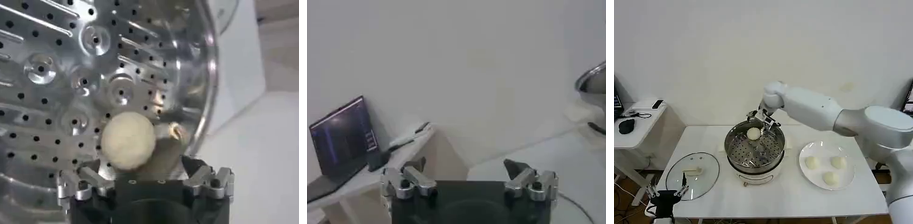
Prompt: Along the viewing direction, how far away is the surface at (181, 127)? A rough figure will do.
Response: ~28 centimetres

Prompt: distance from the tray at (28, 73) to the surface at (44, 96)? A rough figure will do.
Response: ~3 centimetres

Prompt: Is the tray at (28, 73) out past 9 centimetres from the camera? Return a boolean.
Response: true

